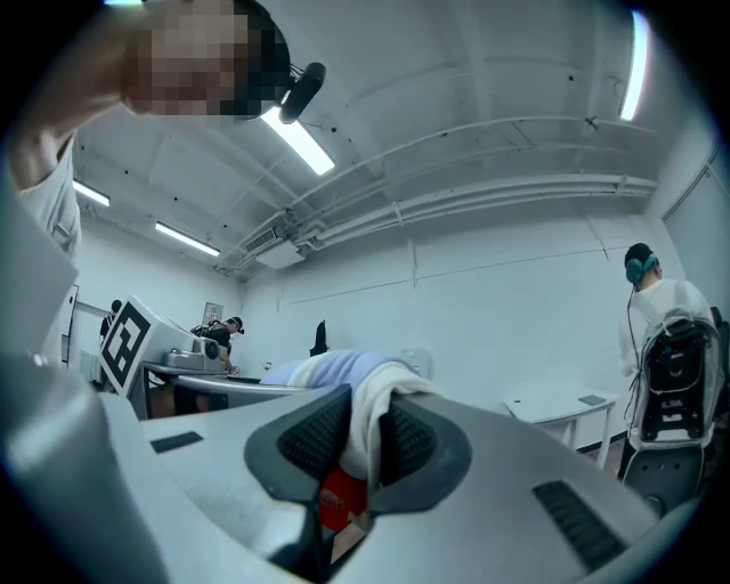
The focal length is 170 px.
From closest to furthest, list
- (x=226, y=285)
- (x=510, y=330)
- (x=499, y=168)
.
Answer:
(x=510, y=330) → (x=499, y=168) → (x=226, y=285)

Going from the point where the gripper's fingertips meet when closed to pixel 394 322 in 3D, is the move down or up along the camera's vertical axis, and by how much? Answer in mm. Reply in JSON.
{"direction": "down", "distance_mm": 253}

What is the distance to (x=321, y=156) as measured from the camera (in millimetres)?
1149

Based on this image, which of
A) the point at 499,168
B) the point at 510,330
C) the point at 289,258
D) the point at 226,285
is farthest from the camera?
the point at 226,285

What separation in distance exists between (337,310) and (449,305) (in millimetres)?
1405

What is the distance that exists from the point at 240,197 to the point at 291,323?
6.409 feet

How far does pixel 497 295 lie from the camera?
145.9 cm

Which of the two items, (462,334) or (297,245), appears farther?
(297,245)

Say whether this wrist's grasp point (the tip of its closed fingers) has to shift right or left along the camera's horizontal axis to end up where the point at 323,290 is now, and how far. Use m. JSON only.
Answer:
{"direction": "left", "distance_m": 0.632}

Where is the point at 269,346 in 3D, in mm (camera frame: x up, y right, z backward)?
(-914, -1714, -2763)

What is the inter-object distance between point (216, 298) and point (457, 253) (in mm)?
4682

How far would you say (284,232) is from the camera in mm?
2331

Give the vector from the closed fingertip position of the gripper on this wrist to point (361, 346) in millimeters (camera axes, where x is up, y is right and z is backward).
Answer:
(-555, -55, -1879)

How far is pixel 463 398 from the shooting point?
1.352 metres

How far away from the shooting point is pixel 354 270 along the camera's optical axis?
2349 mm

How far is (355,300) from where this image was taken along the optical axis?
2207 mm

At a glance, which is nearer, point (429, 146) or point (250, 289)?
point (429, 146)

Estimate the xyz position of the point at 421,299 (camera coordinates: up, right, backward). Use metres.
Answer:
(-0.050, 0.599, -1.818)

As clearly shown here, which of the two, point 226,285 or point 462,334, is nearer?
point 462,334

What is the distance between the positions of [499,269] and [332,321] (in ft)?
6.795

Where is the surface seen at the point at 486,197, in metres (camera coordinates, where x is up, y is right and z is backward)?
(0.941, 1.166, -1.341)

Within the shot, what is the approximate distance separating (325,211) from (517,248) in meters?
2.371

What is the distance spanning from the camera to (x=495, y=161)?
5.360 feet

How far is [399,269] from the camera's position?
2.039m

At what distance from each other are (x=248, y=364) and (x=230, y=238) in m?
2.519

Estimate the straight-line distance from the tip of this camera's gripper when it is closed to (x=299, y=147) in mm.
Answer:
1612

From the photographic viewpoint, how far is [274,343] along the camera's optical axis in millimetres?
2720
